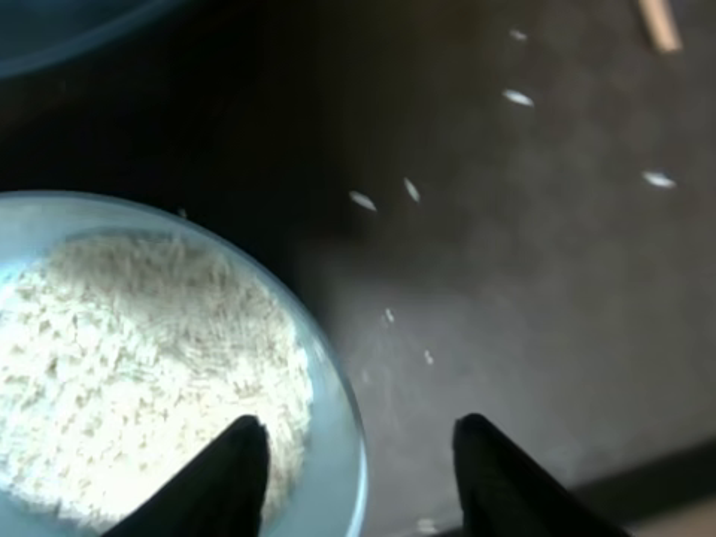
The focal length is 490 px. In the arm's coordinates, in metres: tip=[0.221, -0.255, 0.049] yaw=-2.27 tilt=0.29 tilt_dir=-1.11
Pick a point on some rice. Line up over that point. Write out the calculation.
Rice: pixel (134, 348)
Where the gripper would land: (335, 359)
Error right in the image ≈ -0.054 m
Error up in the image ≈ 0.004 m
Image right, in the arm's axes = (cos(yaw), sin(yaw)) = (cos(-2.27), sin(-2.27)) = (-0.644, -0.765)
Image up, in the arm's axes = (-sin(yaw), cos(yaw)) = (0.765, -0.644)
Move = error right × image right + error up × image up = -0.054 × (-0.644, -0.765) + 0.004 × (0.765, -0.644) = (0.038, 0.039) m
New position = tip + move = (0.221, -0.255) + (0.038, 0.039) = (0.259, -0.216) m
Distance to move = √(0.038² + 0.039²) = 0.054 m
Lined up already (within 0.02 m)? 0.054 ≥ 0.02, so no
